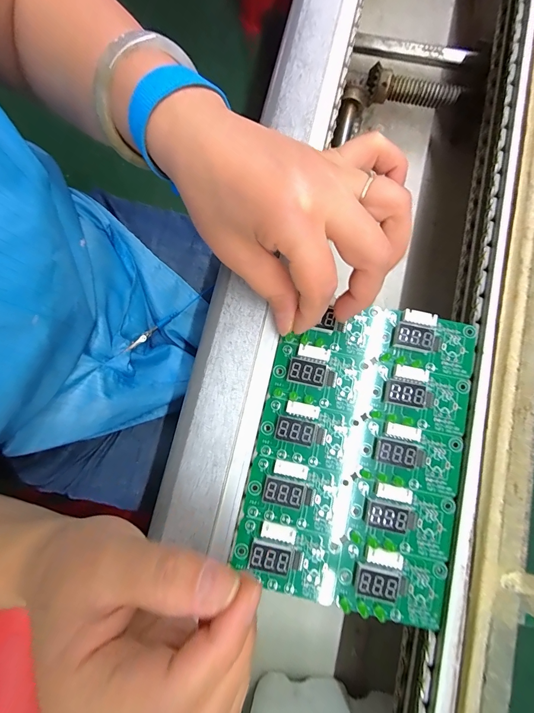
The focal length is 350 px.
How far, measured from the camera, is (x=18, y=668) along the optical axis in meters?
0.504

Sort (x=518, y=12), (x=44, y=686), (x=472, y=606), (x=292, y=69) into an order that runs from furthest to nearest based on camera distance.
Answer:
(x=518, y=12), (x=292, y=69), (x=472, y=606), (x=44, y=686)

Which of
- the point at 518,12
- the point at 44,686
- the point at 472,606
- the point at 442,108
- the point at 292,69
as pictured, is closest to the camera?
the point at 44,686

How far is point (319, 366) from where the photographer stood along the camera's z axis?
217 mm

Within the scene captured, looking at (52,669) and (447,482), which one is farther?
(447,482)

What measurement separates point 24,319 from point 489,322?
0.282 m

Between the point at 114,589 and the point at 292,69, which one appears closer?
the point at 114,589

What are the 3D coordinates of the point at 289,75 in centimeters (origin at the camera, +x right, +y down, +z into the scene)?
(1.6, -20.3, 25.0)

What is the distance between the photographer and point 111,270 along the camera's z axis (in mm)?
343

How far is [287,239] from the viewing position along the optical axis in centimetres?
15.9

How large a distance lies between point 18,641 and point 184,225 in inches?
26.05

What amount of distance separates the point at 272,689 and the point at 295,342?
0.267m

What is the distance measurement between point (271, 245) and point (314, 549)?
0.175 meters

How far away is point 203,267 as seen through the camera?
1.311 ft

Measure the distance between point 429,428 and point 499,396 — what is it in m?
0.045

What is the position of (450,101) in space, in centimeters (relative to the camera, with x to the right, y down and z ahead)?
(18.1, -25.1, 34.1)

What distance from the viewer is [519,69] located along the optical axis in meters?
0.259

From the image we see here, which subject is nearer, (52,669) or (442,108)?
(52,669)

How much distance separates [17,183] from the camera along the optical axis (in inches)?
6.71

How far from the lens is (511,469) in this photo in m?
0.198

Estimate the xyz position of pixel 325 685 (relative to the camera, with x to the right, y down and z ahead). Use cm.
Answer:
(4.7, 26.3, 27.8)

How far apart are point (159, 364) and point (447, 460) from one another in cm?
30.0

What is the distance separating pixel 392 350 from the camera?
225 mm
